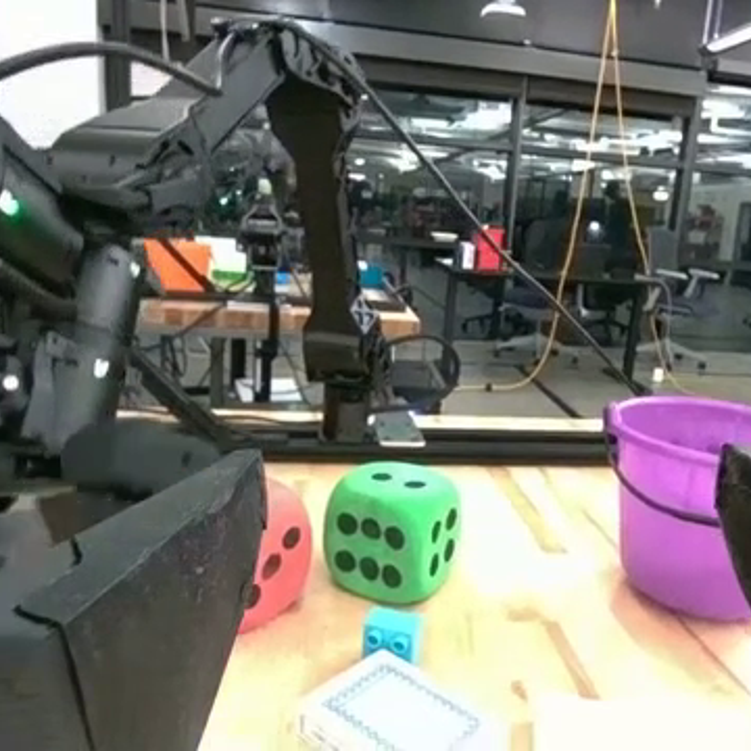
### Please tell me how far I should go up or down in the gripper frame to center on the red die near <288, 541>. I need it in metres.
0.209 metres down

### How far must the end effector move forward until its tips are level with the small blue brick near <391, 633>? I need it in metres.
0.220 metres

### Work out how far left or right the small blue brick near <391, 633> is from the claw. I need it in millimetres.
40 millimetres to the left

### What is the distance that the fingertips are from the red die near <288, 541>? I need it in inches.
14.6 inches

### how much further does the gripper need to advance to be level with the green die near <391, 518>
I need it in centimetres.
30.1 centimetres

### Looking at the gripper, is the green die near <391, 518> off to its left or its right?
left

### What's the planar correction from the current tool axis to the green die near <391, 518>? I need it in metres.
0.044 metres to the left and 0.202 metres down

